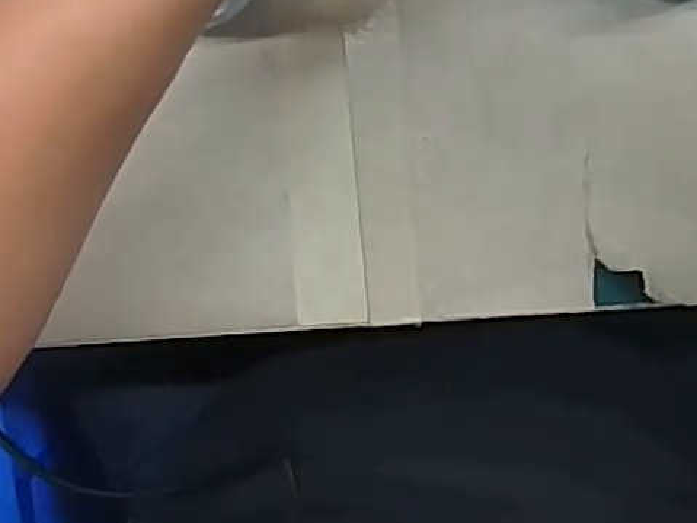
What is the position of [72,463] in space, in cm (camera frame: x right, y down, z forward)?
(-19.6, 14.1, 58.8)

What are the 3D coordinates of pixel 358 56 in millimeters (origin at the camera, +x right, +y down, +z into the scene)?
(4, -91, 365)

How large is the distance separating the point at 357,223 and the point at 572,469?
0.128 meters

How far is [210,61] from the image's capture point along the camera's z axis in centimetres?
35.8

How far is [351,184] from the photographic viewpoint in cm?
37.2

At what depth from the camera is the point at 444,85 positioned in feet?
1.215

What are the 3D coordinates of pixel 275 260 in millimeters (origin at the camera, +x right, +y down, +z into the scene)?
(-34, -2, 374)

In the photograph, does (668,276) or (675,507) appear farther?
(668,276)

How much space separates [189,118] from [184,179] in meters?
0.027

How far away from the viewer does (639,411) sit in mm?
340

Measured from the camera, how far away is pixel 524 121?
0.373m

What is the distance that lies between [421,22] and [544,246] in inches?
4.37

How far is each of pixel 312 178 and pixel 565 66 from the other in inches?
4.69

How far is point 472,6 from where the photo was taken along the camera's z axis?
366 millimetres

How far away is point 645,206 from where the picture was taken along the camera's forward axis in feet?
1.239

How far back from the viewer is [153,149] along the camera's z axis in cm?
35.7

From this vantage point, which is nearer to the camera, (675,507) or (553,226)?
(675,507)

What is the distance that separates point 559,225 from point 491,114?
0.056 meters

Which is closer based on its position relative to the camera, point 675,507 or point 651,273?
point 675,507

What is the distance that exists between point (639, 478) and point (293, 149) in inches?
7.16

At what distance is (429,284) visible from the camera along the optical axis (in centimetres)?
37.8
